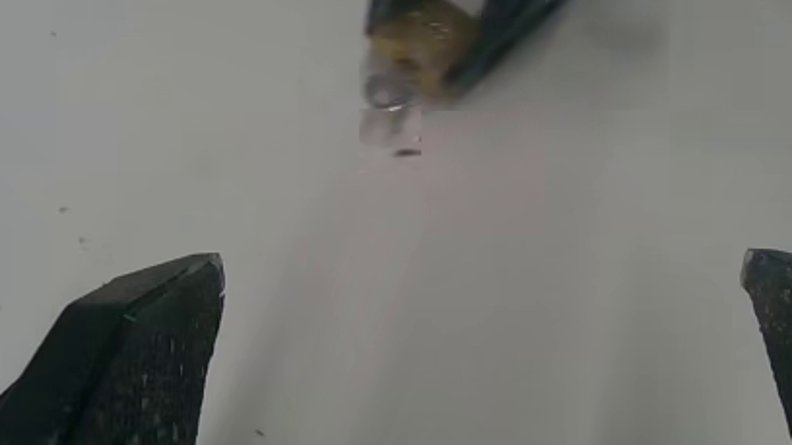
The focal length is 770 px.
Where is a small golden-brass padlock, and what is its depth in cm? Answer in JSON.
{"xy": [424, 39], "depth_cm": 20.1}
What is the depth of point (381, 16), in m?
0.20
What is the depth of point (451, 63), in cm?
20.1
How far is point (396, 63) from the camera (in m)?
0.21
